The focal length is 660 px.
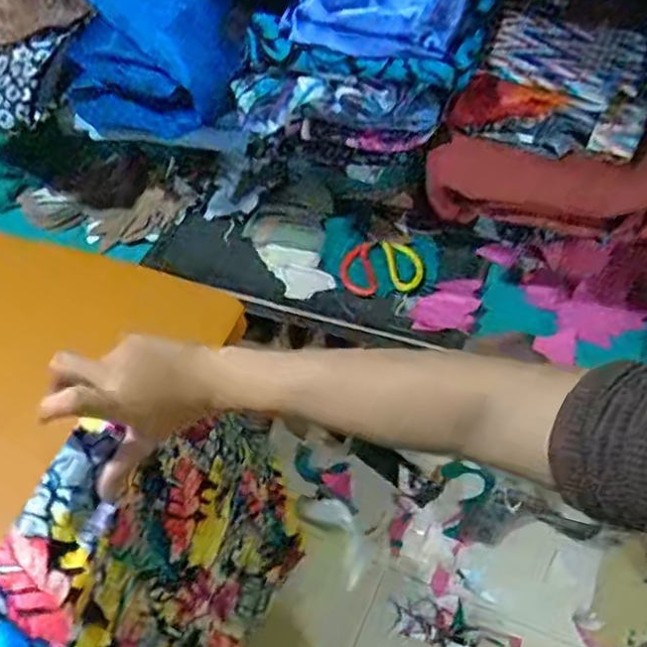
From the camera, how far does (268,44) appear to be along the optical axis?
78.2 centimetres

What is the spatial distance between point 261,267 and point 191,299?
0.123m

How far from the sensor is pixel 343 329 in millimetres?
1008

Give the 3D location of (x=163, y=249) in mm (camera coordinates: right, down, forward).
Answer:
(-272, -123, 1125)

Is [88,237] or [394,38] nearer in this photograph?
[394,38]

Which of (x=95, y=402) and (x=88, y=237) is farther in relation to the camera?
(x=88, y=237)

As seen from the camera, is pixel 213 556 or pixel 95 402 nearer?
pixel 95 402

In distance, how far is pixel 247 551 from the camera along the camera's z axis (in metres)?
0.628

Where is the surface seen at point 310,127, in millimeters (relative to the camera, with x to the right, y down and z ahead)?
(-17, -238, 837)

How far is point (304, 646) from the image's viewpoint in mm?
1176

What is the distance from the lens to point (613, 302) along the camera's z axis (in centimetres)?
100.3

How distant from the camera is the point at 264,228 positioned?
109.2cm

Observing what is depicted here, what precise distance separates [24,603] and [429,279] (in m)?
0.764

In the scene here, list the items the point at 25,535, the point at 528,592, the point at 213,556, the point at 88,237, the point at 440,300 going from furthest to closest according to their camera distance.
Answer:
the point at 528,592 → the point at 88,237 → the point at 440,300 → the point at 213,556 → the point at 25,535

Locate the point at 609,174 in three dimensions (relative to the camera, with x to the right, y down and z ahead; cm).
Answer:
(32.1, -16.5, 77.2)

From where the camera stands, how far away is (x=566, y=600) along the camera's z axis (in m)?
1.253

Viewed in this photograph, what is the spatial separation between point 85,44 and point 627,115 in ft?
2.190

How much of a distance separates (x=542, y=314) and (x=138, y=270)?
2.009ft

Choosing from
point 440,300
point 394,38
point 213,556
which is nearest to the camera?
point 213,556

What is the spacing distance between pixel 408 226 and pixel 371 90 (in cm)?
35.9

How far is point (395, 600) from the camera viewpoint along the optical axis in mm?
1257

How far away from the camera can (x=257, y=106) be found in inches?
32.39

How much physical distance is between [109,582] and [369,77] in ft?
1.928
